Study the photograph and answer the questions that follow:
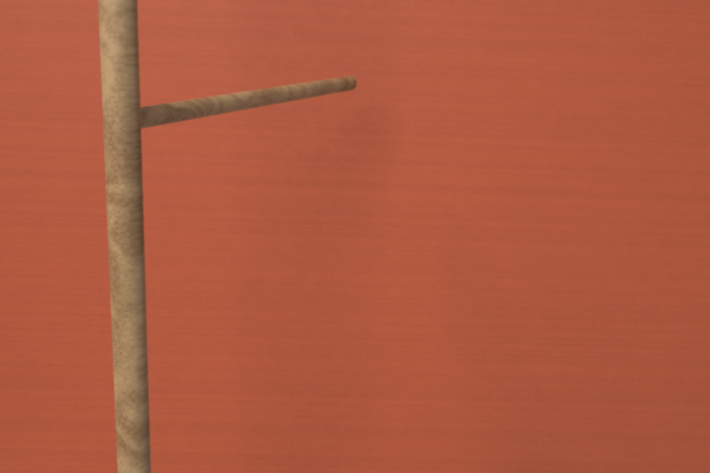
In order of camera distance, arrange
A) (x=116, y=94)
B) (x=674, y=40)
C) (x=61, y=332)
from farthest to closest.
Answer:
(x=61, y=332)
(x=674, y=40)
(x=116, y=94)

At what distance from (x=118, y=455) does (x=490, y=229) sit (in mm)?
274

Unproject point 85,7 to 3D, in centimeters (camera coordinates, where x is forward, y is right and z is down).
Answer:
(44.7, -14.9, -12.7)

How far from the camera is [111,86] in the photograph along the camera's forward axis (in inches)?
9.79

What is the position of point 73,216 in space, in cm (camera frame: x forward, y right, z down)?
(47.9, -16.7, -1.2)

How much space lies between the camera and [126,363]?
27.3 centimetres

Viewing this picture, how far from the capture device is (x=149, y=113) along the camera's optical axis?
263 millimetres

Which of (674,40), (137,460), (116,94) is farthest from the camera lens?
(674,40)

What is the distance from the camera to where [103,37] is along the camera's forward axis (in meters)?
0.245

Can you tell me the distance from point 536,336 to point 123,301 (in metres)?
0.310

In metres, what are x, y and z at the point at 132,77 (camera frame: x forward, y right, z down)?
(0.250, -0.069, -0.049)

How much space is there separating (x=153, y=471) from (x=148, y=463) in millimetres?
256

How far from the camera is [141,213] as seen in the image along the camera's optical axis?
264 mm

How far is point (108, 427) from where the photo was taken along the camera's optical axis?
1.698ft

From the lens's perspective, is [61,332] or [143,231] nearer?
[143,231]

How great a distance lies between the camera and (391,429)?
0.523m

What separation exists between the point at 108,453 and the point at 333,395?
151 mm

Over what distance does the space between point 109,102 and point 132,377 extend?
9.3 cm

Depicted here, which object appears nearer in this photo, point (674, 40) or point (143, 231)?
point (143, 231)

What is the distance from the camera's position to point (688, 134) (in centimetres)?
47.6

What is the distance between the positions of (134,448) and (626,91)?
33.8 centimetres

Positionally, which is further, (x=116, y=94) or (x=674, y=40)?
(x=674, y=40)

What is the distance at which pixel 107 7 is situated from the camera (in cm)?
24.2
